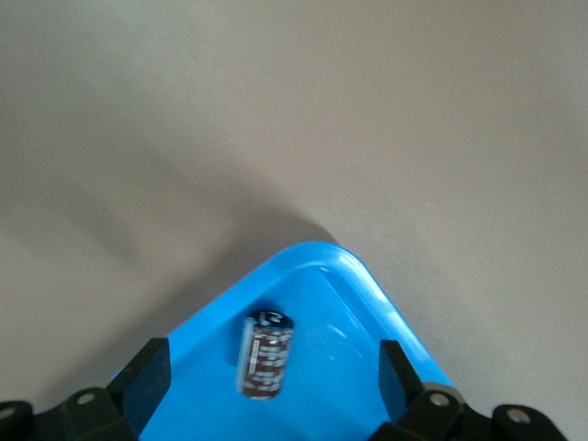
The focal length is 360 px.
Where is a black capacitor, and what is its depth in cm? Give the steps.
Pixel: (265, 352)
Endpoints: (257, 399), (271, 311)
Span in pixels = √((271 - 257)² + (399 - 311)²) = 89 px
True span ≈ 5.1 cm
Distance = focal length · true span / span in pixels = 360 · 5.1 / 89 = 20.6 cm
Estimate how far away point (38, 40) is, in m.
0.192
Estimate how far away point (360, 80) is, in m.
0.213
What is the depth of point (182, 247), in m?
0.219
